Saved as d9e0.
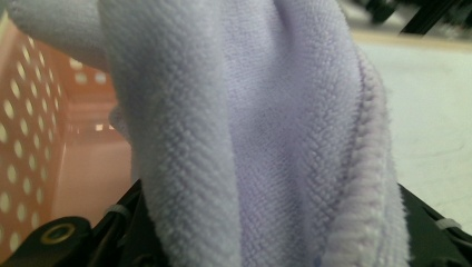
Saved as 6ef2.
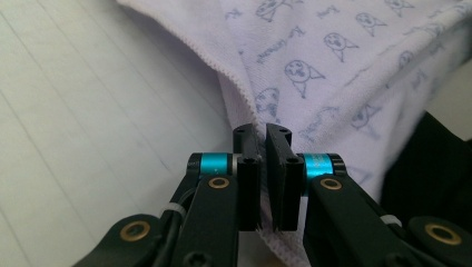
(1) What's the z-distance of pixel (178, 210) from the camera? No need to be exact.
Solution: 7 centimetres
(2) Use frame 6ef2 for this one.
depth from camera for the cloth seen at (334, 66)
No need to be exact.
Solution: 17 centimetres
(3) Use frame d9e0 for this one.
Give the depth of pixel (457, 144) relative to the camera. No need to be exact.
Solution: 31 centimetres
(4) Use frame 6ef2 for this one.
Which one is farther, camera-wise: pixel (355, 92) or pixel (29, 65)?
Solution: pixel (355, 92)
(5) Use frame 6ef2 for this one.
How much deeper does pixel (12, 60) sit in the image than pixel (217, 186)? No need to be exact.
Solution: 6 centimetres
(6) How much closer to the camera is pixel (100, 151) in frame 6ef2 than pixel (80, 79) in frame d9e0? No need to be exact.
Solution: 10 centimetres
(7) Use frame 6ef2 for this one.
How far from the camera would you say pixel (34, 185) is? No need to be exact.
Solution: 10 centimetres
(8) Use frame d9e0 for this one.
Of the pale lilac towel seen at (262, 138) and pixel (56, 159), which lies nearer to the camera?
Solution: the pale lilac towel seen at (262, 138)
